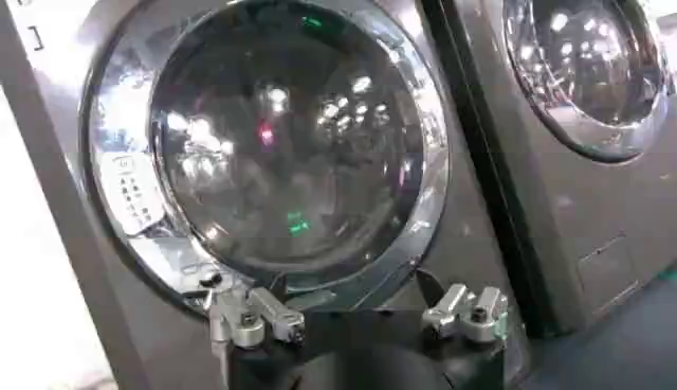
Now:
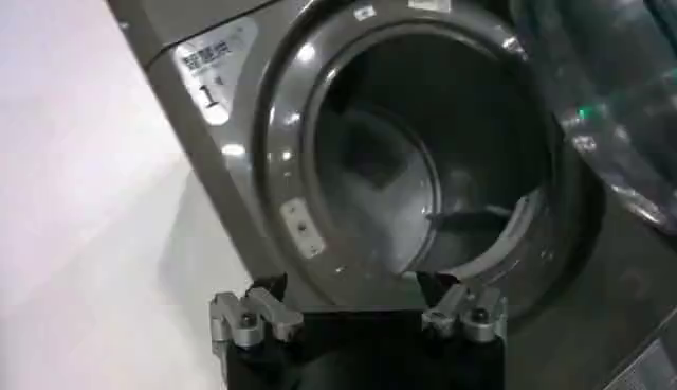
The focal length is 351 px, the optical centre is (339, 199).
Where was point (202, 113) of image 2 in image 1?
[27, 56]
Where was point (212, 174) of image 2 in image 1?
[32, 124]
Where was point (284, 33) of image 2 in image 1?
out of view
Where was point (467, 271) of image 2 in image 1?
[307, 268]
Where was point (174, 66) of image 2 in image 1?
out of view
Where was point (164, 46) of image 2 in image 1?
out of view
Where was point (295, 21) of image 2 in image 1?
out of view
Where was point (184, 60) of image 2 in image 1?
out of view
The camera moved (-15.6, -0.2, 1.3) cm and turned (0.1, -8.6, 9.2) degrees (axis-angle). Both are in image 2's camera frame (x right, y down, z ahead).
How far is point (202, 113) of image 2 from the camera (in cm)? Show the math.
Same point in image 1: (27, 56)
Lens distortion: small
With the camera's turn undone = (27, 56) rotated by (-0.1, 8.6, -9.2) degrees = (95, 115)
Parallax in x = 95 - 202 = -107 px
Pixels from centre = 95 - 339 = -244 px
Depth = (focal length * move right - pixels from centre * move ahead) / parallax = (351 * (-15.6) - (-244) * 1.3) / (-107) = (-5475.6 - (-317.2)) / (-107) = -5158.4 / (-107) = 48.2 cm
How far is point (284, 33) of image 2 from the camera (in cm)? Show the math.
Same point in image 1: out of view, so can't triangulate
Depth ≈ 50.0 cm
